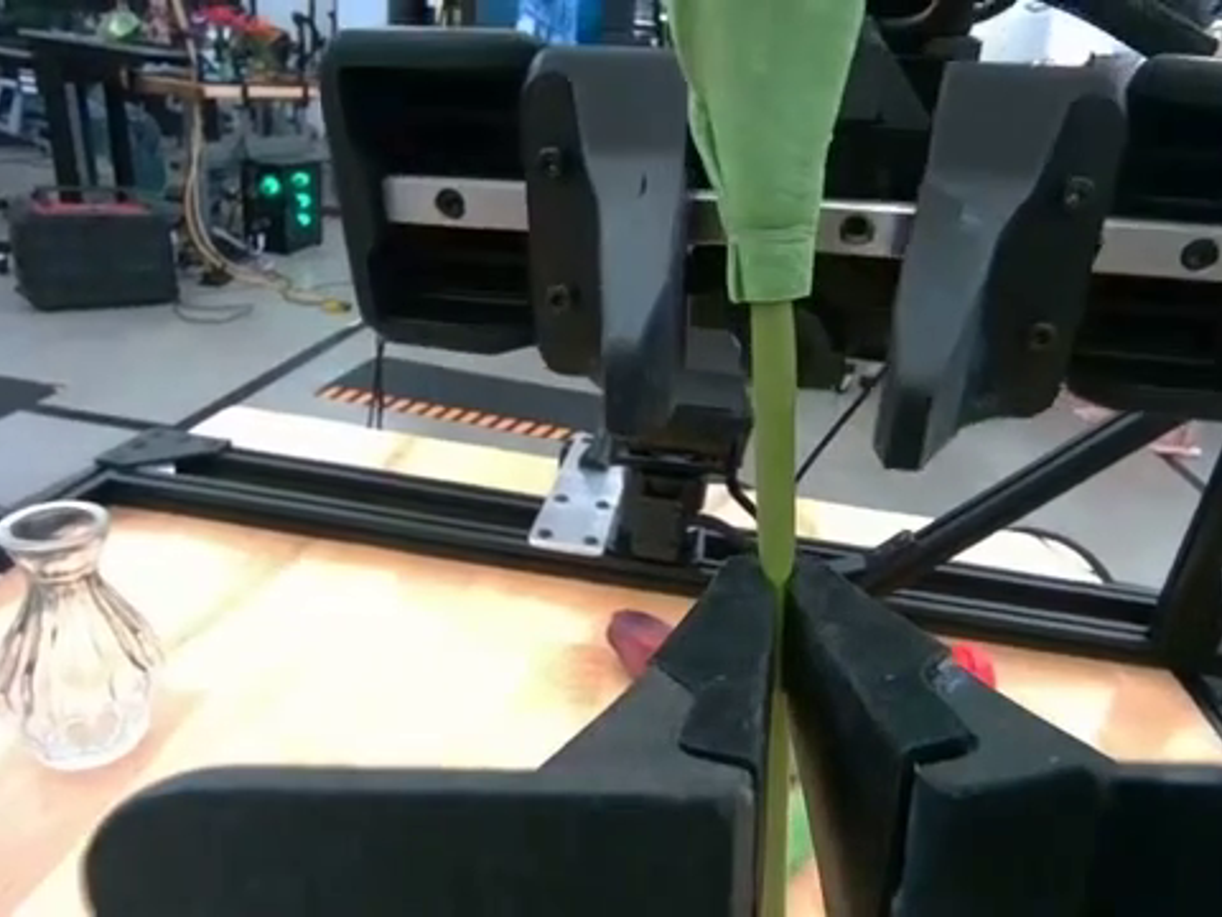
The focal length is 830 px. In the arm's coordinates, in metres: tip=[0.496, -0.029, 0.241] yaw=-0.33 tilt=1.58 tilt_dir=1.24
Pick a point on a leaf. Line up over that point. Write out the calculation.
Leaf: pixel (762, 115)
Going straight down, the gripper lands at: (770, 610)
Error right in the picture ≈ -0.012 m
Error up in the picture ≈ 0.000 m
Picture right, in the arm's axes = (cos(yaw), sin(yaw)) = (cos(-0.33), sin(-0.33)) = (0.946, -0.324)
Picture up, in the arm's axes = (-sin(yaw), cos(yaw)) = (0.324, 0.946)
Move = error right · picture right + error up · picture up = -0.012 · (0.946, -0.324) + 0.000 · (0.324, 0.946) = (-0.011, 0.004) m
Target = tip + move = (0.496, -0.029) + (-0.011, 0.004) = (0.485, -0.025) m
Length of the move = √((-0.011)² + 0.004²) = 0.012 m
Lined up to begin with (within 0.02 m)? 0.012 < 0.02, so yes
